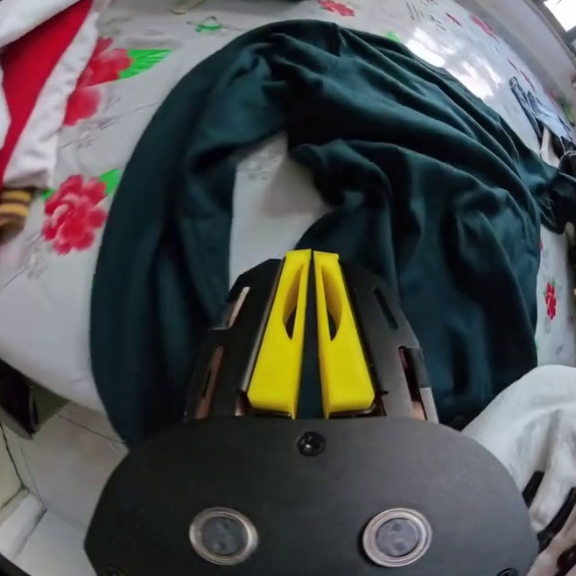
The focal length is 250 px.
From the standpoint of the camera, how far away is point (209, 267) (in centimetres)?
20.0

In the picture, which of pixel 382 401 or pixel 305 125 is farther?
pixel 305 125

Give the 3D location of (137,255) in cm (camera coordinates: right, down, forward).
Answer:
(-12.6, -2.4, 18.6)

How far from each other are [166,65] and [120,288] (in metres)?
0.29

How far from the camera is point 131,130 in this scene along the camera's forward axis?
8.15 inches

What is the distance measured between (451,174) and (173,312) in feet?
1.18

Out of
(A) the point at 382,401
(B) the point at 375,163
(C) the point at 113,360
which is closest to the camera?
(A) the point at 382,401

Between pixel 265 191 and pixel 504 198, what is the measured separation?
398 millimetres

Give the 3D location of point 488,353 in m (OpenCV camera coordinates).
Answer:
(0.276, 0.103, 0.268)

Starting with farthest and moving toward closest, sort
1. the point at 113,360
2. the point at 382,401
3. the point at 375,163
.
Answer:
the point at 375,163
the point at 113,360
the point at 382,401

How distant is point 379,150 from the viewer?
0.772ft

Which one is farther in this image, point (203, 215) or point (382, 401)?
point (203, 215)

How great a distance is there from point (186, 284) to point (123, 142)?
0.18 meters

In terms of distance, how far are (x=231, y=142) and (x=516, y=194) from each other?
49.3 cm

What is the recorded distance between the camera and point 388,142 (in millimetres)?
247

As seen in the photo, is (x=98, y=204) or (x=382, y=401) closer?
(x=382, y=401)

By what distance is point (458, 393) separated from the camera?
0.833ft

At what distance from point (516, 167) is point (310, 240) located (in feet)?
1.66

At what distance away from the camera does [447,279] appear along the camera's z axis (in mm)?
274

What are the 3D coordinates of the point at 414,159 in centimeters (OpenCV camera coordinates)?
(15.2, -15.2, 24.4)

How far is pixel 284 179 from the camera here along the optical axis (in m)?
0.24

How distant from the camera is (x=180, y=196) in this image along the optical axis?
7.61 inches

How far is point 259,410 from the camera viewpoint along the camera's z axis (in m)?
0.07
